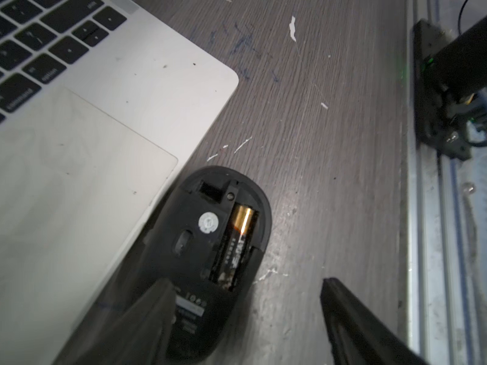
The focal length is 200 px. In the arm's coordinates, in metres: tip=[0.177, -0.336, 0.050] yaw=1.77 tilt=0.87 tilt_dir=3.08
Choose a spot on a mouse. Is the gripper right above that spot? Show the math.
Mouse: at (215, 239)
Where the gripper would land: (239, 288)
Error right in the image ≈ -0.013 m
Error up in the image ≈ 0.022 m
Image right, in the arm's axes = (cos(yaw), sin(yaw)) = (cos(1.77), sin(1.77)) = (-0.198, 0.980)
Image up, in the arm's axes = (-sin(yaw), cos(yaw)) = (-0.980, -0.198)
Move = error right * image right + error up * image up = -0.013 * (-0.198, 0.980) + 0.022 * (-0.980, -0.198) = (-0.019, -0.017) m
Target = tip + move = (0.177, -0.336) + (-0.019, -0.017) = (0.158, -0.353) m
Distance to move = sqrt((-0.019)^2 + (-0.017)^2) = 0.025 m
Lined up (within 0.02 m)? 0.025 >= 0.02, so no
